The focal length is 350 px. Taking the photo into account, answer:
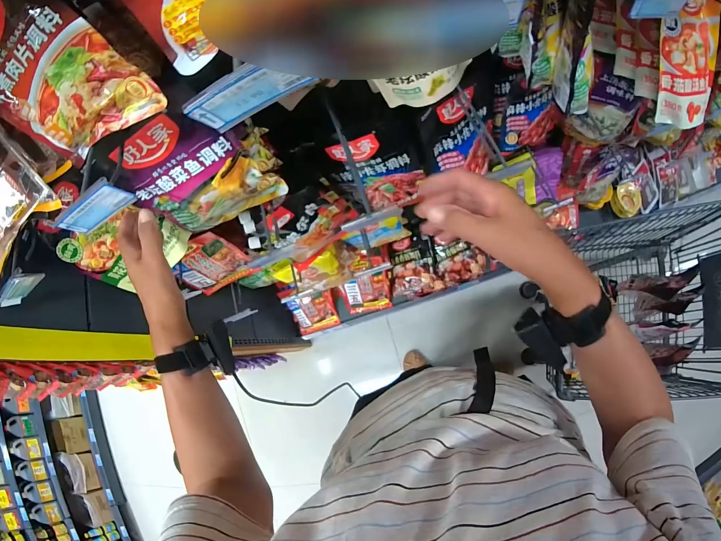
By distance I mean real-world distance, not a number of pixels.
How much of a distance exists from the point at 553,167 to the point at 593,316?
62.7 centimetres

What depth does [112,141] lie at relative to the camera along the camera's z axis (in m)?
0.296

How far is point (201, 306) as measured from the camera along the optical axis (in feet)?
2.515

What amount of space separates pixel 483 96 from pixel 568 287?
16.82 inches

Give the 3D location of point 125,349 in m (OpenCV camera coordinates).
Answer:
(-0.489, 0.160, 0.589)

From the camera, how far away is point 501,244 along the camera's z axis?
286mm

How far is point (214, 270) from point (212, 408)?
402mm

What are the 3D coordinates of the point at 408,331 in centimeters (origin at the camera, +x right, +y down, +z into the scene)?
(19.0, 23.7, 133.1)

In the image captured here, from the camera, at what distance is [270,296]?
1.218m

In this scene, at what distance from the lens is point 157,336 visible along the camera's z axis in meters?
0.344

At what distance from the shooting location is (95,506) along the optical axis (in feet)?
4.377

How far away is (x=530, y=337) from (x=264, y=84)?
0.314 meters

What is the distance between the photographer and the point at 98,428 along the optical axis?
1.710 metres

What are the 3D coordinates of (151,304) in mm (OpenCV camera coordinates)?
(-241, 37, 346)

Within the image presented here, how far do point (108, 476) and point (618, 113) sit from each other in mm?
3074

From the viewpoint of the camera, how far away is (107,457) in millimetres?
1639

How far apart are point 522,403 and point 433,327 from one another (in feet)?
3.088

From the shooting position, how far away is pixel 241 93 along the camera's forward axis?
0.194m
